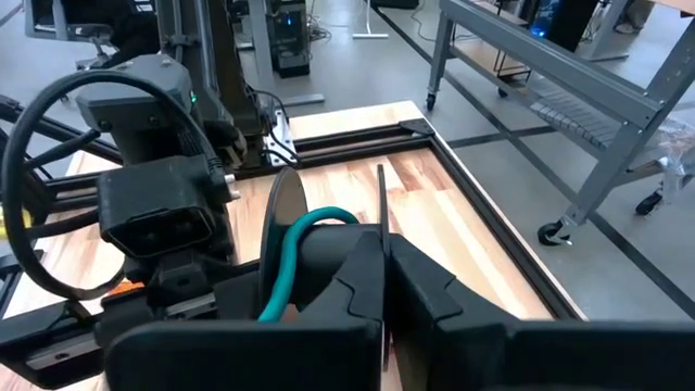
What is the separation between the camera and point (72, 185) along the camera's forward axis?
0.634 metres

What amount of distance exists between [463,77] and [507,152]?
95.7 cm

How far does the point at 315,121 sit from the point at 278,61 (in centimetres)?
201.0

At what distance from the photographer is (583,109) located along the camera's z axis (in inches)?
56.43

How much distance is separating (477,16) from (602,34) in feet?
6.575

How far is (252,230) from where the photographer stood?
58.7 cm

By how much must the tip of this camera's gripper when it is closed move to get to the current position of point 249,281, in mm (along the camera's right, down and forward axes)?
(-64, 30, 85)

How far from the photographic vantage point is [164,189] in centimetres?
17.8

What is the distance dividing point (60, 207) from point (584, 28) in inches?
142.13

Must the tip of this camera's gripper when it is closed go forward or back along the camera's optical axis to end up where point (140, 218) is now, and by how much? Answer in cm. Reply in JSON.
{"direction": "forward", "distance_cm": 6.0}

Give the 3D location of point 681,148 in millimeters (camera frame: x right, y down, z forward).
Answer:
(1252, -168, 1298)

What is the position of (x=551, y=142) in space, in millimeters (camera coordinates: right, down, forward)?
(1242, -306, 2110)

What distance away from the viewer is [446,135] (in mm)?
2159

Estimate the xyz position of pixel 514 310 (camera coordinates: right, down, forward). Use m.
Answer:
(0.234, 0.162, 0.485)

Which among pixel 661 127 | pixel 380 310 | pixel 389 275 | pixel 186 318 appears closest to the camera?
pixel 380 310

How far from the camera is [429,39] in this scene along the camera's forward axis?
3242 mm

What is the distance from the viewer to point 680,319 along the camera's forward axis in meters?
1.308

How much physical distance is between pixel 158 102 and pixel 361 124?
2.031 feet

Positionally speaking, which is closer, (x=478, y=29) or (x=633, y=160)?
(x=633, y=160)

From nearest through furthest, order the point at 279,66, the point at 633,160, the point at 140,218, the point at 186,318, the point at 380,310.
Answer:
the point at 380,310 → the point at 140,218 → the point at 186,318 → the point at 633,160 → the point at 279,66

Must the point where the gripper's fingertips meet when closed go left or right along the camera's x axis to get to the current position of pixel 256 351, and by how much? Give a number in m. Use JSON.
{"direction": "left", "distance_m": 0.019}

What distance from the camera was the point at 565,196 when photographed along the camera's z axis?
177.5cm

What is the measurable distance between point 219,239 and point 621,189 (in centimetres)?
221.6

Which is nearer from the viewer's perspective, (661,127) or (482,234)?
(482,234)

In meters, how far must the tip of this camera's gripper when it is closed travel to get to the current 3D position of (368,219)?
0.496

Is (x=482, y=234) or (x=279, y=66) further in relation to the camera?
(x=279, y=66)

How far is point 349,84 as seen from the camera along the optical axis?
261.1 centimetres
